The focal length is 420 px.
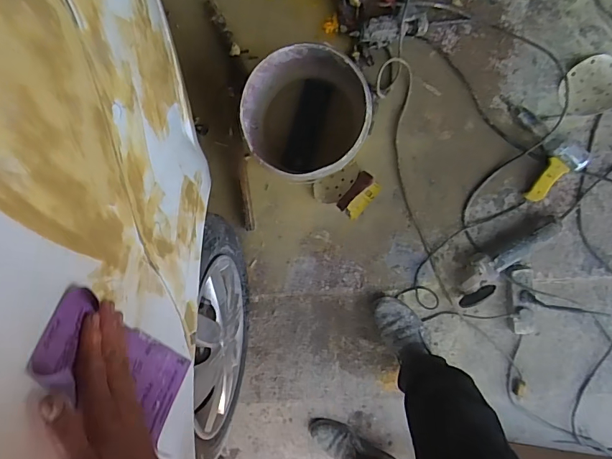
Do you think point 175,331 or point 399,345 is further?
point 399,345

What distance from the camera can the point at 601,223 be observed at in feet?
3.66

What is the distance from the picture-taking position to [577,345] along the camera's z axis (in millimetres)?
1128

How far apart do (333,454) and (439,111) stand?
3.179 feet

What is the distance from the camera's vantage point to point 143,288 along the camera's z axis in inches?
19.38

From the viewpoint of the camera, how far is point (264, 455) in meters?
1.29

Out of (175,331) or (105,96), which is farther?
(175,331)

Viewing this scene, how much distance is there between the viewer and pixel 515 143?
43.15 inches

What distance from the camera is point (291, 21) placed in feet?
3.55

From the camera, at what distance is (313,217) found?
113.5 centimetres

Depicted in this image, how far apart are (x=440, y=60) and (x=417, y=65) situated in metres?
0.05

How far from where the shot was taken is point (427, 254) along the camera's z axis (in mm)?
1131

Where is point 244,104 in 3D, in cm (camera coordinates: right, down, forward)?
(-13.1, -26.1, 89.5)

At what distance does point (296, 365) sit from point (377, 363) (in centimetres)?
22.6

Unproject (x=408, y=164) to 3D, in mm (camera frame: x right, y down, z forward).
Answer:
(254, -163, 1105)

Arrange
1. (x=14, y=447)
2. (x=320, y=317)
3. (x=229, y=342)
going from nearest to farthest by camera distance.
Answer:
(x=14, y=447) → (x=229, y=342) → (x=320, y=317)

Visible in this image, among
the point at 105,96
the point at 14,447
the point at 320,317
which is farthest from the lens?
the point at 320,317

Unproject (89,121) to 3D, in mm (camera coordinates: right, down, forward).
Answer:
(-218, -108, 413)

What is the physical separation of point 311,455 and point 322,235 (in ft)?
2.23

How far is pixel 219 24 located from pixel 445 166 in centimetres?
67.2

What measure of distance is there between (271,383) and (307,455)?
27.8cm

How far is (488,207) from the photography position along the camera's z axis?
1111 millimetres

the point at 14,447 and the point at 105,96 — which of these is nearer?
the point at 14,447
